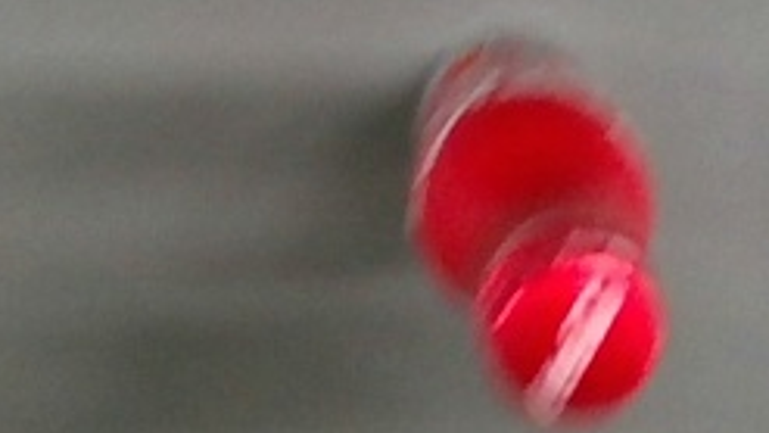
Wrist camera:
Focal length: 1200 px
The breadth of the red cap seen at (571, 313) is about 26 mm.
The picture puts the red cap seen at (571, 313) at a depth of 178 mm.
